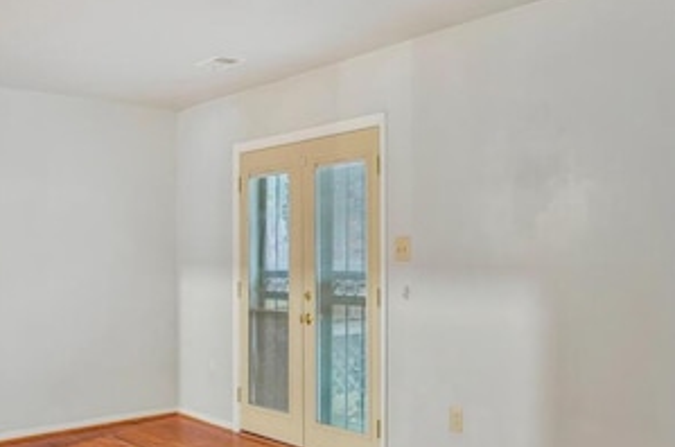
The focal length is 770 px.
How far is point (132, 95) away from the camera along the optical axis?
6090mm

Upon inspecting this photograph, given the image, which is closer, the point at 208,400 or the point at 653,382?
the point at 653,382

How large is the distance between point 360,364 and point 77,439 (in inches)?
92.0

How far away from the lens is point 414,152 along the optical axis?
4483mm

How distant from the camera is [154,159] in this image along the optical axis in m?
6.52

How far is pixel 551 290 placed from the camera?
3682 mm

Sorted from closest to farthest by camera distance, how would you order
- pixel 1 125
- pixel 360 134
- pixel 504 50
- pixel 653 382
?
pixel 653 382 → pixel 504 50 → pixel 360 134 → pixel 1 125

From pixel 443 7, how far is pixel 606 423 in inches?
85.5

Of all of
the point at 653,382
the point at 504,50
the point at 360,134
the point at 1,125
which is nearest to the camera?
the point at 653,382

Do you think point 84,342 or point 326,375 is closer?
point 326,375

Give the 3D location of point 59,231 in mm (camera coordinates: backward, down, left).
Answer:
(-6007, 66, 2089)

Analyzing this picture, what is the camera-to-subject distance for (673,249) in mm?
3211

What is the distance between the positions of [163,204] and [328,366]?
7.55 feet

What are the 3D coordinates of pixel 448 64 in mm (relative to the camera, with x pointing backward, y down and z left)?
(-4283, -883, -623)

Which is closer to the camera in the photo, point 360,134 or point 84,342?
point 360,134

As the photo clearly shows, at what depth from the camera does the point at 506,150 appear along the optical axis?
3947 mm

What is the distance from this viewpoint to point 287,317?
546cm

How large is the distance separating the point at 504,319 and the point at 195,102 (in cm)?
346

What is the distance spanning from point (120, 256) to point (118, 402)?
1.17m

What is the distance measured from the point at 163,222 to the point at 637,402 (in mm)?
4351

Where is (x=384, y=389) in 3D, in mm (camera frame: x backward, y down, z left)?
(-4609, 1003, -293)

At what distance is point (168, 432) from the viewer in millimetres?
5923

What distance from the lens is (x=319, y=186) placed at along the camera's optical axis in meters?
5.19
